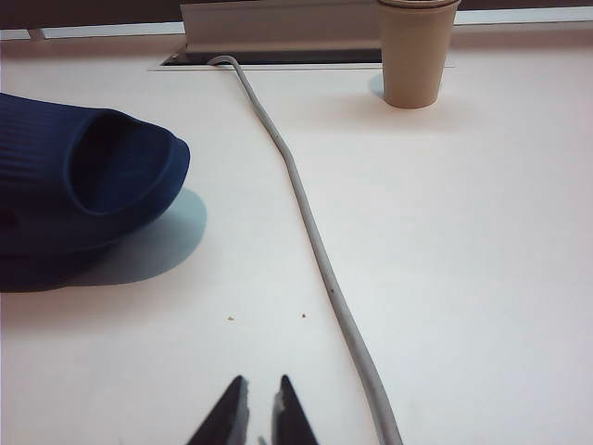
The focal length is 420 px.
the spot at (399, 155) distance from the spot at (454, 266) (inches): 5.2
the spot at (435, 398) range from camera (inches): 7.7
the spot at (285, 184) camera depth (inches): 13.4
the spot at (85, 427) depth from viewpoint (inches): 7.9
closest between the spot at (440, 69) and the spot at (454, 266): spot at (454, 266)
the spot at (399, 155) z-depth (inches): 14.1
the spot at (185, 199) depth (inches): 13.2
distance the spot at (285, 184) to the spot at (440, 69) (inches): 7.7
